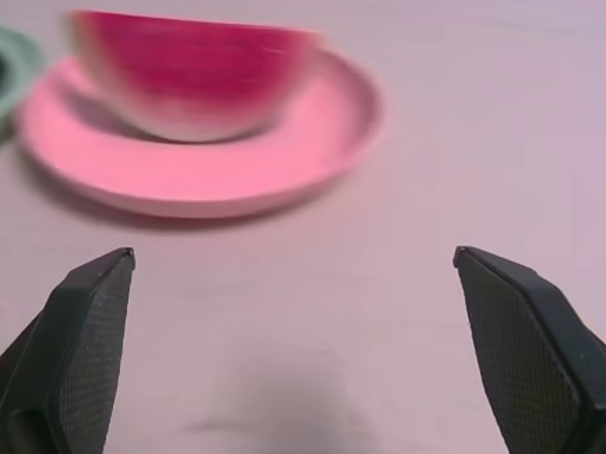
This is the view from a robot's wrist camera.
| nearer to lens (the surface at (38, 77) / the surface at (334, 288)) | surface at (334, 288) |
| camera-to-surface at (393, 398) distance (centimeters) | 20.5 |
| relative depth the surface at (524, 48) wrt the surface at (43, 349) (centimeters) | 36.6 |
